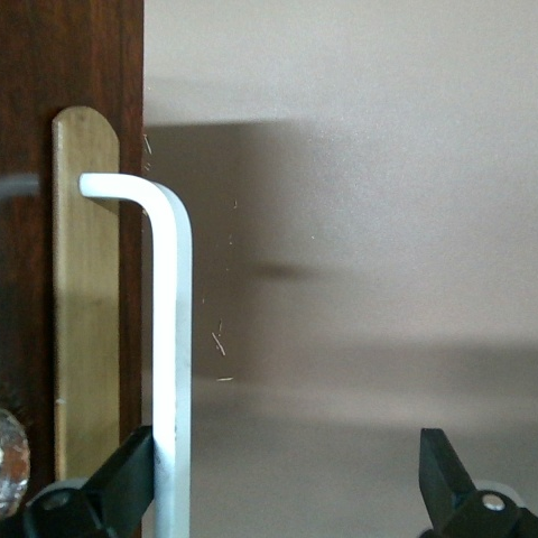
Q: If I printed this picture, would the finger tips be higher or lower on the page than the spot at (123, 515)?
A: Higher
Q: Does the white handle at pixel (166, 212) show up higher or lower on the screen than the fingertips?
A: Higher
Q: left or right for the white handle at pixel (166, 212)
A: Left
